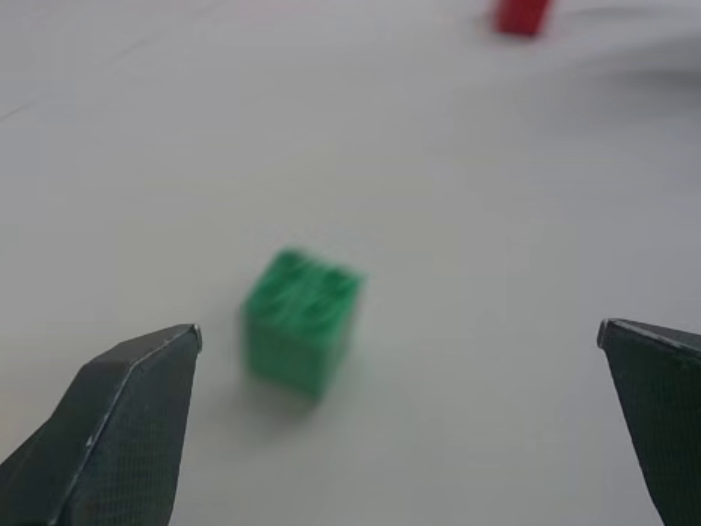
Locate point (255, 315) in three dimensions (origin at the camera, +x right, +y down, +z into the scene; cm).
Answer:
(-2.9, 1.6, 18.0)

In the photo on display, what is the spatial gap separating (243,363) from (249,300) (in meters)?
0.04

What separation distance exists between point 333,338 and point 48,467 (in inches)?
4.93

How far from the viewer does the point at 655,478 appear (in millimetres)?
84

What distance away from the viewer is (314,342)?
0.18 metres

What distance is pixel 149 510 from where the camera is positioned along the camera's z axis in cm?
7.2

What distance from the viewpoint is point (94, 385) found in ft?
0.23

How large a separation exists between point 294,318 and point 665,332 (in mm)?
111

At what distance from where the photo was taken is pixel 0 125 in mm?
306

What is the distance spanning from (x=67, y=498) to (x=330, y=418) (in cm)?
14.6

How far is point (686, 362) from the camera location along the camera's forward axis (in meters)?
0.07

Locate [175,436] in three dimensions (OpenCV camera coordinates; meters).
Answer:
(-0.026, 0.025, 0.085)

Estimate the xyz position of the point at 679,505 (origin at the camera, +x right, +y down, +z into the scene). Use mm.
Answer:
(44, 32, 77)

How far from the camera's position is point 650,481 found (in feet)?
0.28

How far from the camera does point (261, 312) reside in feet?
0.59

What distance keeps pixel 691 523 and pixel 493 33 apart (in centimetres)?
36.6

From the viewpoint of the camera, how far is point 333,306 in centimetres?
18.3
